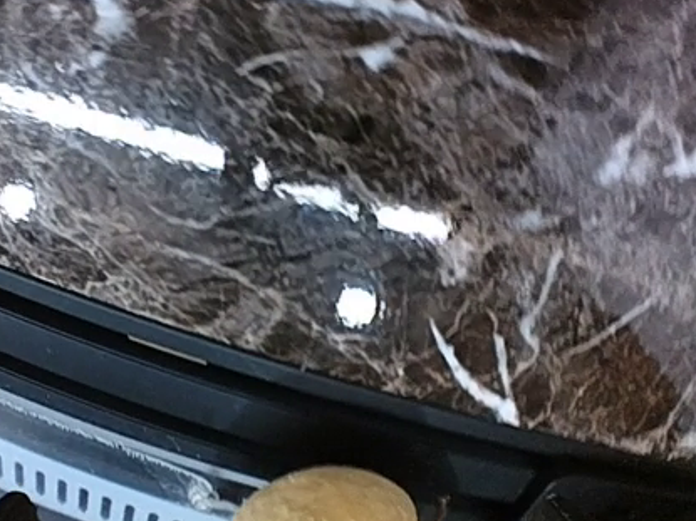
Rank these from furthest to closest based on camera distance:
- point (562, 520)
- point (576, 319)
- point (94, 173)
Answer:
point (576, 319) → point (94, 173) → point (562, 520)

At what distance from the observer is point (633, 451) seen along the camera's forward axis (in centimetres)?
20.9

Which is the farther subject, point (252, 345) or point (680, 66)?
point (252, 345)

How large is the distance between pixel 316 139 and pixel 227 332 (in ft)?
0.228

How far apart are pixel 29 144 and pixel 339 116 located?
9.5 centimetres

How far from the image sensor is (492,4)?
5.47 inches

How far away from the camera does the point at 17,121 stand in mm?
151

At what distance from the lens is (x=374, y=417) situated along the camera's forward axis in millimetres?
198

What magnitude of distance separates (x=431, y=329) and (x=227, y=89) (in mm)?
96

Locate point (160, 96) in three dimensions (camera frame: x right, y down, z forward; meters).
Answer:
(-0.052, -0.046, 0.149)

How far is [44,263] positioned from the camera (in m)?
0.172

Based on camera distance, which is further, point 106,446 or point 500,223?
point 106,446

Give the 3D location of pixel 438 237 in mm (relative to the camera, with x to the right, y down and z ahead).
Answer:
(27, -7, 168)

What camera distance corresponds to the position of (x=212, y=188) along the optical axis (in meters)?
0.161

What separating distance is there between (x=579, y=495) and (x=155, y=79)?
218 mm

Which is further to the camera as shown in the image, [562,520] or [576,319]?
[576,319]

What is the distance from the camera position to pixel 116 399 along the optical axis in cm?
19.5

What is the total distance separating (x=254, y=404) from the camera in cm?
19.4

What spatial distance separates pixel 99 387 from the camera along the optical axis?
19.3 cm

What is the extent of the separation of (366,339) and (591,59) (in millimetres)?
109

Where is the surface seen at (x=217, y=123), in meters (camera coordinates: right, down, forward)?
(-0.036, -0.038, 0.153)

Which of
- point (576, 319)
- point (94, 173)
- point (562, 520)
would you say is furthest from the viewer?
point (576, 319)
